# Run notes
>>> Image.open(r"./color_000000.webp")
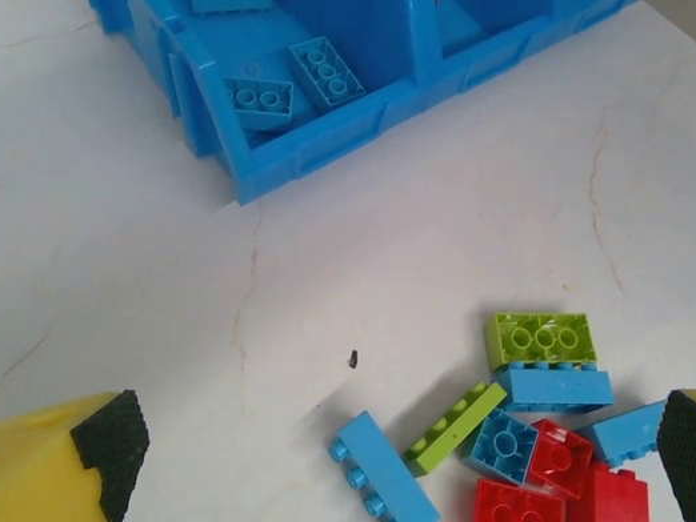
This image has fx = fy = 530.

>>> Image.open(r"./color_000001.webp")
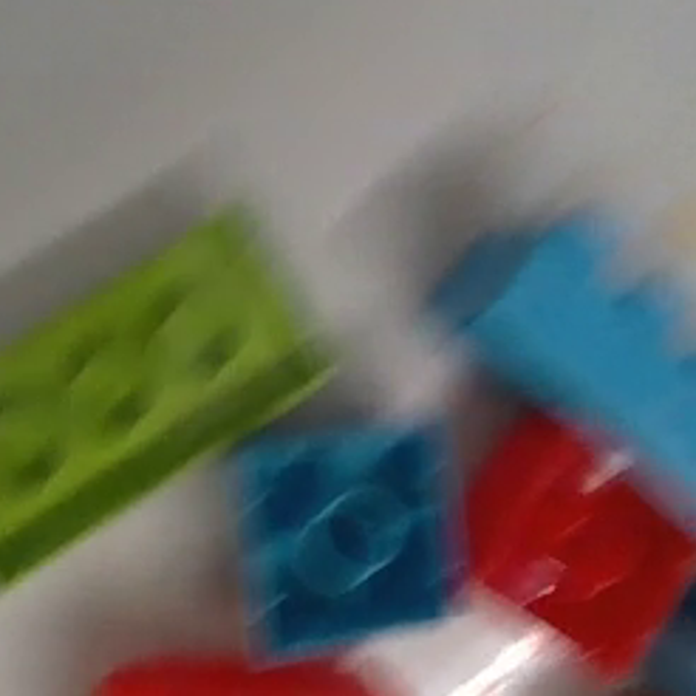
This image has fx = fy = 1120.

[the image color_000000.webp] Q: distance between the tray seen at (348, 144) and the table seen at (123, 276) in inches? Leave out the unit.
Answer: 6.5
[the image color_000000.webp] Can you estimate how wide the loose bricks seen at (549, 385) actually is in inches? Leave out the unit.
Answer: 1.0
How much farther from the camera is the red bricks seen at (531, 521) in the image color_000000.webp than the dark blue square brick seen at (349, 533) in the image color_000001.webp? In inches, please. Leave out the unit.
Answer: 3.9
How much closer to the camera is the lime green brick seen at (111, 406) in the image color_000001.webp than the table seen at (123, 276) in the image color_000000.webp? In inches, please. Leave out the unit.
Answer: 5.6
